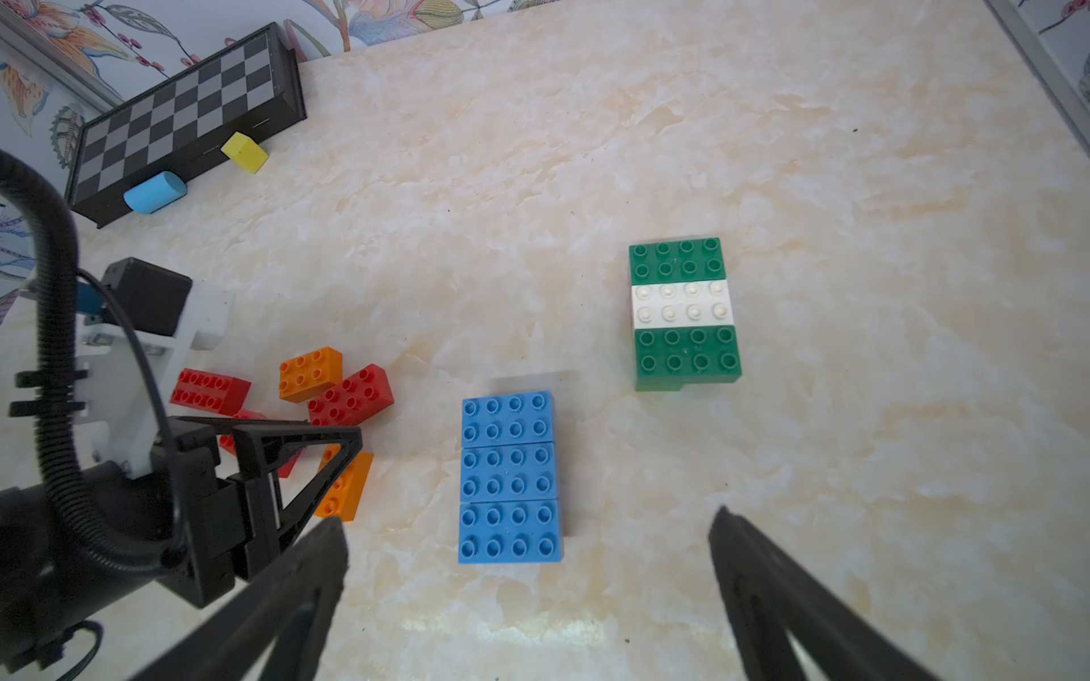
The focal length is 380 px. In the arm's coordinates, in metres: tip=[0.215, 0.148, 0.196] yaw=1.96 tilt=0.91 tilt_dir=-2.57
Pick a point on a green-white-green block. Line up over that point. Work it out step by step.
Green-white-green block: at (684, 312)
Spot straight below the gripper: (596, 528)
Offset right in the image ≈ 0.070 m
Offset up in the image ≈ 0.127 m
Image right, in the arm's axes = (cos(yaw), sin(yaw)) = (cos(1.96), sin(1.96)) = (-0.379, 0.925)
Image up, in the arm's axes = (-sin(yaw), cos(yaw)) = (-0.925, -0.379)
Move = offset right × image right + offset up × image up = 0.070 × (-0.379, 0.925) + 0.127 × (-0.925, -0.379) = (-0.144, 0.017) m
New position = tip + move = (0.215, 0.148) + (-0.144, 0.017) = (0.071, 0.165) m
Distance to move = √((-0.144)² + 0.017²) = 0.145 m
Already lined up (within 0.02 m)? 0.145 ≥ 0.02, so no
